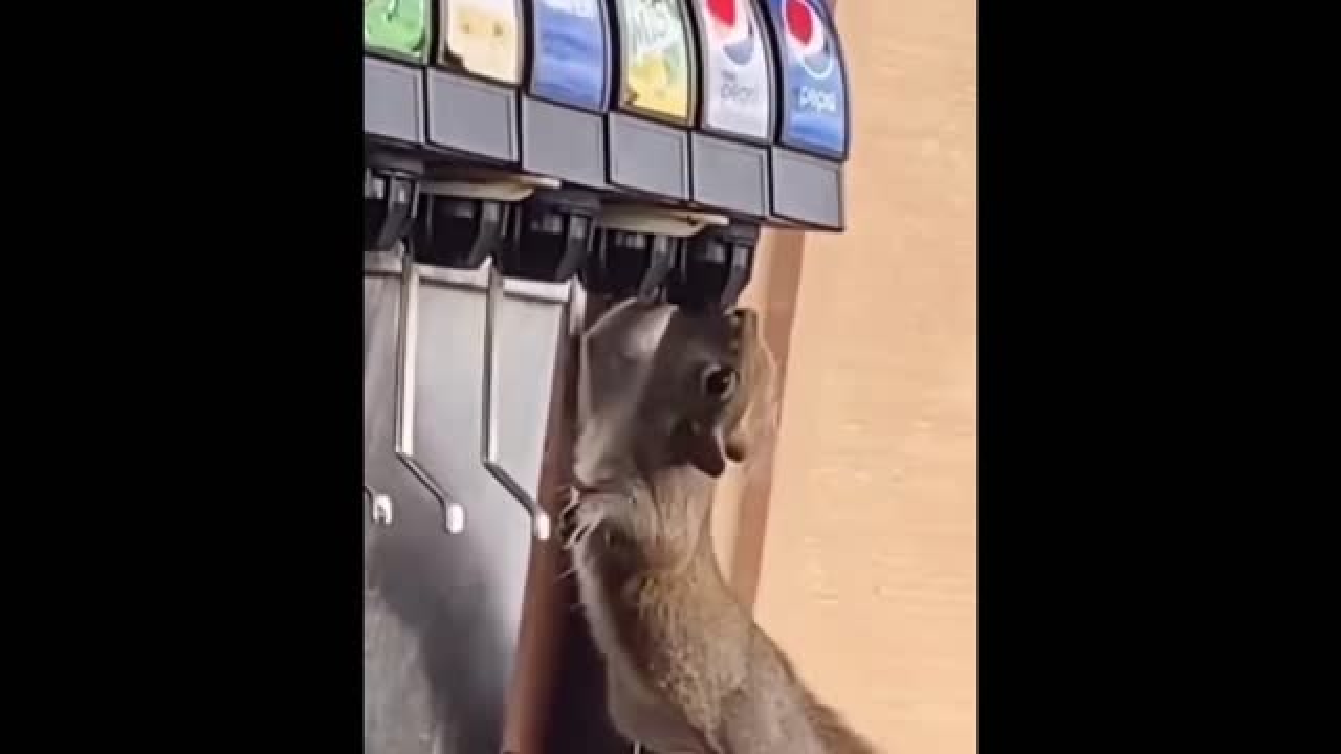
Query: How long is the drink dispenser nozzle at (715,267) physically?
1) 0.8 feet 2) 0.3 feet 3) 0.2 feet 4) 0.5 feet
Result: 3
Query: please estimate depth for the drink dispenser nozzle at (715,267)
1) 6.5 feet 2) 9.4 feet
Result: 1
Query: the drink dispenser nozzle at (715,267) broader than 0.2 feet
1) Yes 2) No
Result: 2
